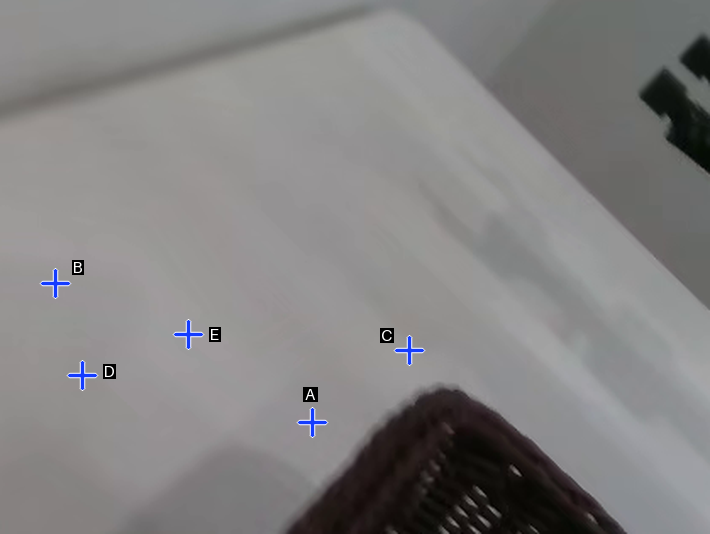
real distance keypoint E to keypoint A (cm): 7.3
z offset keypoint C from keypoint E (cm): 8.3
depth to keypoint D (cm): 43.8
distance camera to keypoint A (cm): 49.5
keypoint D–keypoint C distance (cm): 19.6
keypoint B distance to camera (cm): 46.1
